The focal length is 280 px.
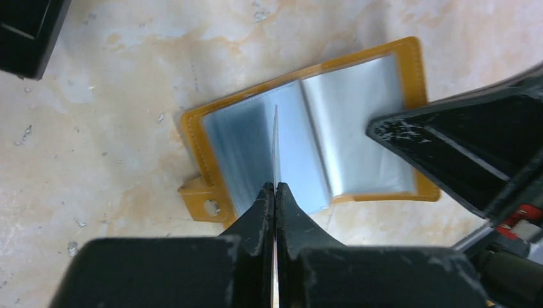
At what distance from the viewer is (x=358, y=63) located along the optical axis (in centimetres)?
17.6

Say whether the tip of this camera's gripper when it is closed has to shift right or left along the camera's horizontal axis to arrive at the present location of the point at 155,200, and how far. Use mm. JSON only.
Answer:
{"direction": "left", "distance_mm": 72}

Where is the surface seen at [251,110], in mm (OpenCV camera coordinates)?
(-15, -26, 169)

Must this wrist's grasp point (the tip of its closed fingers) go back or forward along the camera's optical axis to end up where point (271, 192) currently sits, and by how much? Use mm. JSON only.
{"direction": "back", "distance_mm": 19}

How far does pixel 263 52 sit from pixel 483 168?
140 mm

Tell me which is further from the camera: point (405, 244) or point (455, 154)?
point (405, 244)

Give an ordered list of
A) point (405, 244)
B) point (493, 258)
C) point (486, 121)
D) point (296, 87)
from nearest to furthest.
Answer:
point (486, 121)
point (296, 87)
point (405, 244)
point (493, 258)

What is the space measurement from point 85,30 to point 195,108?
65 mm

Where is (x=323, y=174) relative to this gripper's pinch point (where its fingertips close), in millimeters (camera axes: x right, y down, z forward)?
(34, -5, 47)

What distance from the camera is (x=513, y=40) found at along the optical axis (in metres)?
0.29

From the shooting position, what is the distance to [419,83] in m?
0.17

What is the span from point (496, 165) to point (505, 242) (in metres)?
0.28

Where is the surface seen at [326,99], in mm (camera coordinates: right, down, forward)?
(34, -37, 186)

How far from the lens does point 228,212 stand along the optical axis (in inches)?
6.75

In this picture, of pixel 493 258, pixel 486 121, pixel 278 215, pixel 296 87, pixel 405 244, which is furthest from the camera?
pixel 493 258

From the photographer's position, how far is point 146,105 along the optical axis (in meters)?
0.15

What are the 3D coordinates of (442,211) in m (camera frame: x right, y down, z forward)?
(0.177, 0.061, 0.292)

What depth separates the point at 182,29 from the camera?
0.15 metres

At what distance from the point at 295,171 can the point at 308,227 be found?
100 mm

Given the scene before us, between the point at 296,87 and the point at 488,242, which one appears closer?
the point at 296,87

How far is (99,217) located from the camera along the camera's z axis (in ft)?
0.50

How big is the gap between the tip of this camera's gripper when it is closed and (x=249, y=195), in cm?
2.8

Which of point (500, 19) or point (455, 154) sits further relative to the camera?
point (500, 19)

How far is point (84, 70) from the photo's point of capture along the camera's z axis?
0.453 feet

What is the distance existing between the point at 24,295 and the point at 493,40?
42.2 cm

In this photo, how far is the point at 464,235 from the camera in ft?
1.05

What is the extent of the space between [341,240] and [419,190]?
0.263 ft
